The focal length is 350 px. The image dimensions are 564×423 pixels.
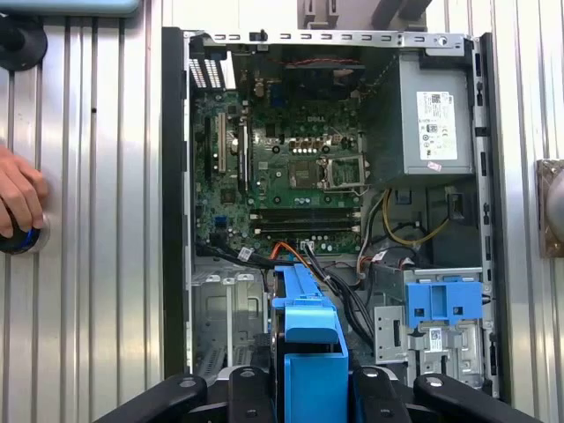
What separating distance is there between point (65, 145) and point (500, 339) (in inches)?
24.64

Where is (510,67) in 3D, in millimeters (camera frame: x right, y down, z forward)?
(379, -246, 568)

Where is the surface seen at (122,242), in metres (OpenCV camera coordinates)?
(-0.234, 0.039, 0.514)

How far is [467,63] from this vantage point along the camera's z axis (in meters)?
0.386

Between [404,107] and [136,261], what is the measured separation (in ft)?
1.374

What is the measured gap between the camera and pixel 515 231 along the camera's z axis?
55.6cm

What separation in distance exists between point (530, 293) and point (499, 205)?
27.8 centimetres

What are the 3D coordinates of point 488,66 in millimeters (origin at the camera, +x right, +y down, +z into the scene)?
(229, -166, 380)

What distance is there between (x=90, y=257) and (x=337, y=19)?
0.526 meters

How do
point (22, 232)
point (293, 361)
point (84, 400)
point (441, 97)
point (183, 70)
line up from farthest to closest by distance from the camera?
point (84, 400) → point (22, 232) → point (441, 97) → point (183, 70) → point (293, 361)

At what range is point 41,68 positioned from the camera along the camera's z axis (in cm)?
52.4

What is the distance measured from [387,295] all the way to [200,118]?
35.7cm

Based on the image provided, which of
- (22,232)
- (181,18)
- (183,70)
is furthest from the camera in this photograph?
(181,18)

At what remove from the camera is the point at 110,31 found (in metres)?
0.533

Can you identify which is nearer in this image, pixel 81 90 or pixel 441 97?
pixel 441 97

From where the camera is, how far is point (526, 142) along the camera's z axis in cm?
56.4

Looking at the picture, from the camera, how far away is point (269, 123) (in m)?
0.519

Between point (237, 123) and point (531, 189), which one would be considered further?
point (531, 189)

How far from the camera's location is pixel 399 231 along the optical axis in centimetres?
53.3

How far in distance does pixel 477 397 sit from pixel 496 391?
344mm

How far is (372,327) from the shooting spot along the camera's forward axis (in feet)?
1.357

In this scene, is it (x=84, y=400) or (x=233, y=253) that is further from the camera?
(x=84, y=400)

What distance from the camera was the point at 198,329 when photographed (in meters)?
0.509
